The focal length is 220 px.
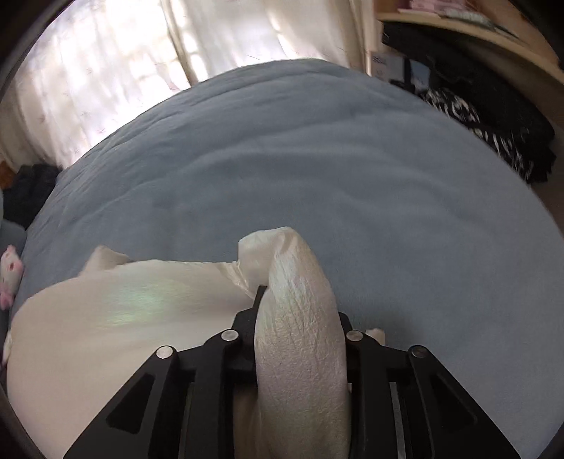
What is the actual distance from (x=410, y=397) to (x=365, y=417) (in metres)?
0.02

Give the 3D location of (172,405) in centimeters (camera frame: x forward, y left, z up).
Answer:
(4.7, 3.6, -5.3)

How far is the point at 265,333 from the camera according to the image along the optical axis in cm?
7.4

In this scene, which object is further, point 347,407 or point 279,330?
point 279,330

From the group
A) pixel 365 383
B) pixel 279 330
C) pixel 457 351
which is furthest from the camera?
pixel 457 351

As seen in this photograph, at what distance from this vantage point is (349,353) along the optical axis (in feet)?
0.24

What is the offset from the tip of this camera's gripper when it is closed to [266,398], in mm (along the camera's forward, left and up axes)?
(-70, 8, -17)

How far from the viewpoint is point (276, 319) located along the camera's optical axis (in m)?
0.08

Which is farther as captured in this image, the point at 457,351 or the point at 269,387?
the point at 457,351

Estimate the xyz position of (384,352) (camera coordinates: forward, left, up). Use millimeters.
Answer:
(69, -37, -43)

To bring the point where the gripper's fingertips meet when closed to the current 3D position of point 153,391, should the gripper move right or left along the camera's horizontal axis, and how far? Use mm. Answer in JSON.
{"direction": "left", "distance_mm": 42}

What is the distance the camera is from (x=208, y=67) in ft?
2.61

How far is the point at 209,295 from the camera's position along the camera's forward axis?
0.428ft

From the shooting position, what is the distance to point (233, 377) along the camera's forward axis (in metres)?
0.06

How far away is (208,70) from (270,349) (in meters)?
1.23

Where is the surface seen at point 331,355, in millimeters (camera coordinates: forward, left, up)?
(65, -15, -39)

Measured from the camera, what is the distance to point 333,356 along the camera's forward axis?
2.55 inches

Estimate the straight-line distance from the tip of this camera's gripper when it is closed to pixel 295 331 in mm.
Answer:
57

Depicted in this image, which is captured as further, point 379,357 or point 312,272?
point 312,272

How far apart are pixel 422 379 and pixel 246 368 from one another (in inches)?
2.38

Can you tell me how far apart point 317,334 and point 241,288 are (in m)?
0.07

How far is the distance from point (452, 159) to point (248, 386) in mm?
309

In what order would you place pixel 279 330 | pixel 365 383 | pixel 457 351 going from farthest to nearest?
1. pixel 457 351
2. pixel 279 330
3. pixel 365 383

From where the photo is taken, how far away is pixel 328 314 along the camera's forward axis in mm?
78

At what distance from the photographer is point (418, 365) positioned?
5.6 cm

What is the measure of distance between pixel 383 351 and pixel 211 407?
0.06 m
